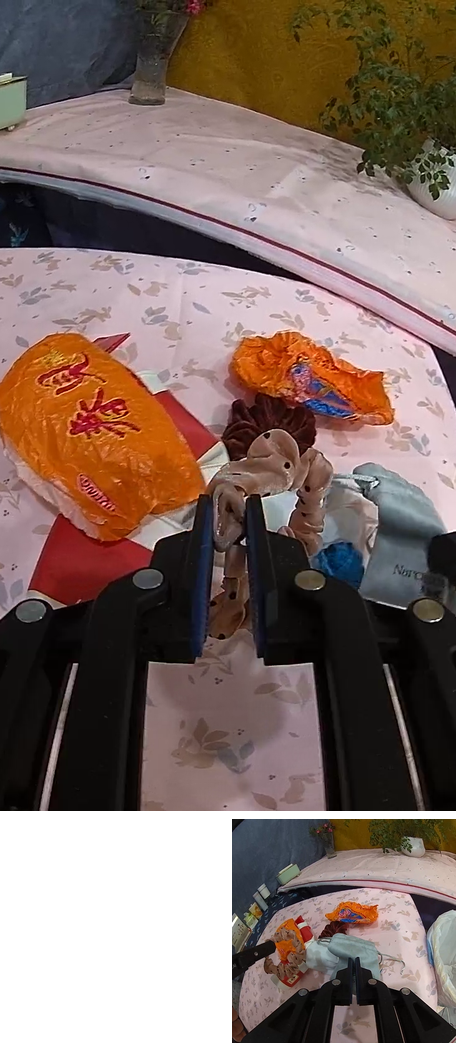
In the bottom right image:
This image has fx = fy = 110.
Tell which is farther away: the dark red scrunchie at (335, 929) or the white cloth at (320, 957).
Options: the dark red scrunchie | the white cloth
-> the dark red scrunchie
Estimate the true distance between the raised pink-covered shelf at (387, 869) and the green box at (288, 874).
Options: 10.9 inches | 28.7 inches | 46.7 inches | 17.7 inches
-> 28.7 inches
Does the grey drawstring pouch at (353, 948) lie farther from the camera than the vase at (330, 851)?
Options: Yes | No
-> No
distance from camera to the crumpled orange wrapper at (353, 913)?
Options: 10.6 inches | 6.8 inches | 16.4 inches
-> 10.6 inches
